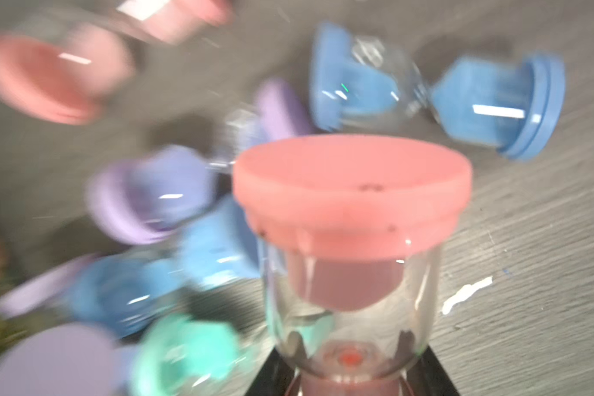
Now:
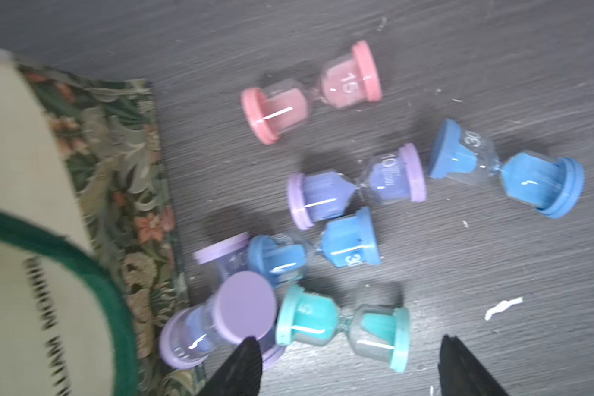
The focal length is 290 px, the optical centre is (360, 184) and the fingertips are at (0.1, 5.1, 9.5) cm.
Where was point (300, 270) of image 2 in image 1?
[175, 293]
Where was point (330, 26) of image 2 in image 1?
out of view
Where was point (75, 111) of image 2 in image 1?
out of view
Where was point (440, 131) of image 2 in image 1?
[313, 52]
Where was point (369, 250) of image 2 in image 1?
[239, 262]
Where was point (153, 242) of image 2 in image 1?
out of view
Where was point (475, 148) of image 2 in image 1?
[383, 68]
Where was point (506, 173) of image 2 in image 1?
[440, 101]
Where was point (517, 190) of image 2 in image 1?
[461, 126]
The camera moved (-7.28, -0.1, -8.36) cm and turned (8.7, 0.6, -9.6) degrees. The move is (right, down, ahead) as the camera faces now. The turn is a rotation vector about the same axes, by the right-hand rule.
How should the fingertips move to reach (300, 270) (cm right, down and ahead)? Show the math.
Match in image 1: (175, 293)
Lens distortion: small
Without the rotation = (175, 293) rotated by (-8.7, -0.6, 9.6) degrees = (138, 311)
Disparity in x = 138 − 300 = -162 px
Pixels from centre = 138 − 360 = -222 px
Depth = (focal length × move right − pixels from centre × move ahead) / disparity = (290 × (-7.28) − (-222) × (-8.36)) / (-162) = (-2111.2 − 1855.92) / (-162) = -3967.12 / (-162) = 24.5 cm
Right of the camera ≈ -5.1 cm
Down from the camera ≈ 6.7 cm
From the fingertips = (right, down, depth) − fingertips = (-5.1, 6.7, 24.5) − (0.1, 5.1, 9.5) = (-5.2, 1.6, 15.0) cm
Between the fingers? no
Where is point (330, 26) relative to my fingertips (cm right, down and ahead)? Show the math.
Match in image 1: out of view, so can't triangulate
Depth ≈ 25.6 cm
Right of the camera ≈ -2.7 cm
Down from the camera ≈ -13.0 cm
From the fingertips = (right, down, depth) − fingertips = (-2.7, -13.0, 25.6) − (0.1, 5.1, 9.5) = (-2.8, -18.1, 16.1) cm
Between the fingers? no
